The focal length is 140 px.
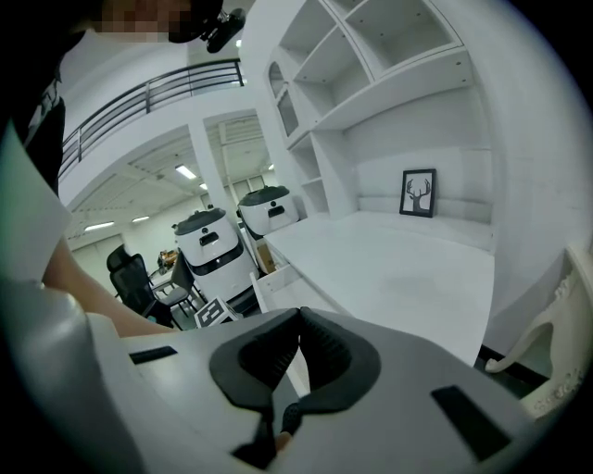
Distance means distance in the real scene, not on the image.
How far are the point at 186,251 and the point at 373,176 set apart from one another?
1505 millimetres

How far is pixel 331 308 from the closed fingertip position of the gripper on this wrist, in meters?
0.370

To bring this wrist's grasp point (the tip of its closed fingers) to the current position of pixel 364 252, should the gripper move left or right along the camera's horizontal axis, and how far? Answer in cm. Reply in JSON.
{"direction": "right", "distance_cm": 21.3}

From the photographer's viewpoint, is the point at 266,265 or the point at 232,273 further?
the point at 232,273

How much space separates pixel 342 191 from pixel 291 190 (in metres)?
1.007

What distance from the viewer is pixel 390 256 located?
1.203 ft

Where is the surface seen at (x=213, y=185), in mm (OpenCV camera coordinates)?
(-1164, -714, 1630)

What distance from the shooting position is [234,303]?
1.380 metres

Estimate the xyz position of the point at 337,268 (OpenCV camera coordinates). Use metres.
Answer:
(0.107, 0.085, 0.397)

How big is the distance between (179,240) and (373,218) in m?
1.458

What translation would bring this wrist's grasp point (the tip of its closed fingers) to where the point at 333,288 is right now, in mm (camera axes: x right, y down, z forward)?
(86, 68, 222)

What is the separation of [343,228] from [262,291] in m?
0.467

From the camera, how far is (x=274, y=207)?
1.303m

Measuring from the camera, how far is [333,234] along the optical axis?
0.632m

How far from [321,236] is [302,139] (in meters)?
0.575

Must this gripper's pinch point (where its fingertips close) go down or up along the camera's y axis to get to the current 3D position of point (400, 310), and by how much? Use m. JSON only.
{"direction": "down", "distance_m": 0.082}

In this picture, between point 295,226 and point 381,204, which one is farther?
point 295,226

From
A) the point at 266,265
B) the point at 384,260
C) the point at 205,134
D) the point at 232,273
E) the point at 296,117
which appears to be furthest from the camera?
the point at 205,134

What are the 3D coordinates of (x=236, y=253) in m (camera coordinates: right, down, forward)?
(-0.612, 0.135, 1.266)

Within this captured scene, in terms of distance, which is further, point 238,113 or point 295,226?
point 238,113

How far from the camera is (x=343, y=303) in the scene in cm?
27.9

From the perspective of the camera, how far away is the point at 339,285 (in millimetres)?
332

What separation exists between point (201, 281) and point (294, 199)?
1.314m

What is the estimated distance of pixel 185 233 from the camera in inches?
38.27

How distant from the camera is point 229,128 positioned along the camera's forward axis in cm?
202.1

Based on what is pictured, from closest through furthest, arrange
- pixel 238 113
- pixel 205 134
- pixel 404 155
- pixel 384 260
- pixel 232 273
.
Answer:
pixel 384 260 < pixel 404 155 < pixel 232 273 < pixel 205 134 < pixel 238 113

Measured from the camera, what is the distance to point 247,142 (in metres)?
2.696
